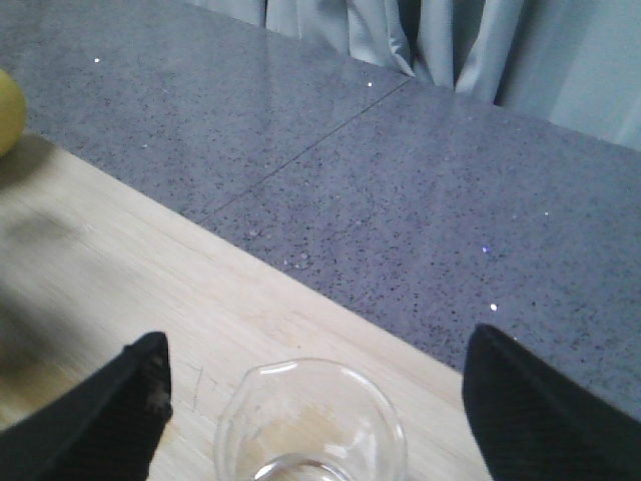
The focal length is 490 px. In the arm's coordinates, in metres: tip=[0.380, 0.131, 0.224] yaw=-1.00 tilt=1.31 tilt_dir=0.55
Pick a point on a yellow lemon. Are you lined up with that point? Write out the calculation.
Yellow lemon: pixel (12, 99)
Spot straight below the gripper: below the image
Gap right in the image: about -0.176 m
Gap up in the image: about 0.205 m
Image right, in the arm's axes = (cos(yaw), sin(yaw)) = (cos(-1.00), sin(-1.00)) = (0.540, -0.841)
Image up, in the arm's axes = (-sin(yaw), cos(yaw)) = (0.841, 0.540)
Move = gap right * image right + gap up * image up = -0.176 * (0.540, -0.841) + 0.205 * (0.841, 0.540) = (0.077, 0.259) m
Goal = tip + move = (0.380, 0.131) + (0.077, 0.259) = (0.457, 0.390) m
Distance to move = sqrt(0.077^2 + 0.259^2) = 0.270 m
Lined up (within 0.02 m)? 0.270 >= 0.02, so no
